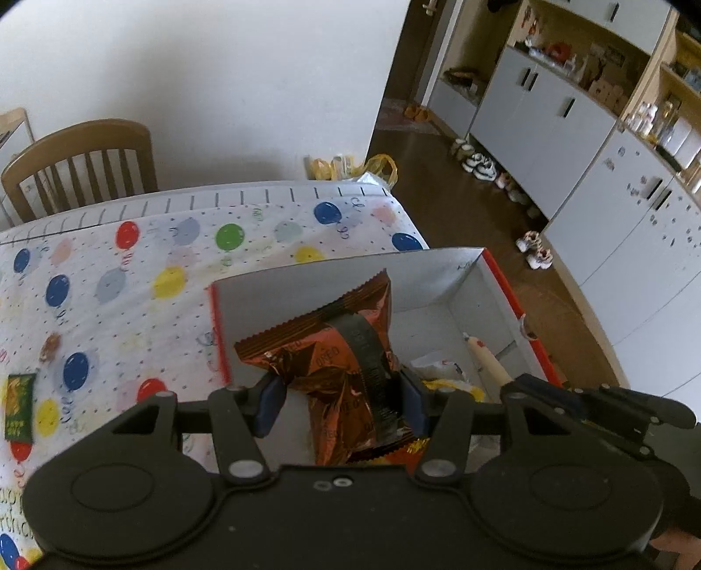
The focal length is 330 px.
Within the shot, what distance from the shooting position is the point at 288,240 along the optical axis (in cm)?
41.0

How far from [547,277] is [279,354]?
1.864 m

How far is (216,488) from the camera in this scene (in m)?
0.054

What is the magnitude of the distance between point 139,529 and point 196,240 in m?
0.396

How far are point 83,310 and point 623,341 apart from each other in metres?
1.978

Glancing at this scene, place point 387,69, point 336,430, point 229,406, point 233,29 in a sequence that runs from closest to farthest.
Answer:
1. point 229,406
2. point 336,430
3. point 233,29
4. point 387,69

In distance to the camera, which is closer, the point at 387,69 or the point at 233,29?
the point at 233,29

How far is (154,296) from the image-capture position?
0.330 m

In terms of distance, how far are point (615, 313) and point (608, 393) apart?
163.3 cm

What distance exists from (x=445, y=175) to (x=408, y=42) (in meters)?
1.284

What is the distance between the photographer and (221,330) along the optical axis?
0.731ft

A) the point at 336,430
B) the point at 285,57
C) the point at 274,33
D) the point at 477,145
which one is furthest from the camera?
the point at 477,145

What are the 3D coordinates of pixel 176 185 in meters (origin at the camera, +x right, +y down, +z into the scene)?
(-0.615, -0.416, 1.035)

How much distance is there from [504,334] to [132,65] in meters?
1.102

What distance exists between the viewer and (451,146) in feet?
6.903

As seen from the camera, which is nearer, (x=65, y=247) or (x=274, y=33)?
(x=65, y=247)

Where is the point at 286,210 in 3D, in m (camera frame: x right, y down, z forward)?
(-0.080, -0.122, 0.439)

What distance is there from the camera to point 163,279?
344mm

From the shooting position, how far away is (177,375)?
0.288m

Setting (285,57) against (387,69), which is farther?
(387,69)

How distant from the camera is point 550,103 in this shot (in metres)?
1.340

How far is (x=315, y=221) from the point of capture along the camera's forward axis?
0.435m

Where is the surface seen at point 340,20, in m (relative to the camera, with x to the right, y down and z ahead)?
(-0.013, -0.830, 0.714)
